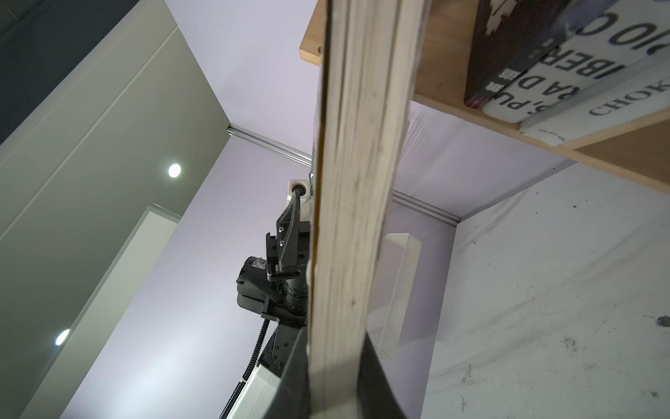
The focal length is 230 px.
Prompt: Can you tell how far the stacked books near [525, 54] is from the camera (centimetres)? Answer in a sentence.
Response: Measured from the camera, the stacked books near [525, 54] is 15.5 centimetres away.

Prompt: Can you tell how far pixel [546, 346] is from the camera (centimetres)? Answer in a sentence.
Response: Measured from the camera, pixel [546, 346] is 38.3 centimetres away.

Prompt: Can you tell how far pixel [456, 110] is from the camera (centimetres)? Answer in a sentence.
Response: Measured from the camera, pixel [456, 110] is 22.9 centimetres away.

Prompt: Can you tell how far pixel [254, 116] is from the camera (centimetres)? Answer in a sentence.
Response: Measured from the camera, pixel [254, 116] is 81.7 centimetres away.

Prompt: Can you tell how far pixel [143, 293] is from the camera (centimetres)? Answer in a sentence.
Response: Measured from the camera, pixel [143, 293] is 75.9 centimetres away.

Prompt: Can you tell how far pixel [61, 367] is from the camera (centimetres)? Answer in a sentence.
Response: Measured from the camera, pixel [61, 367] is 83.9 centimetres away.

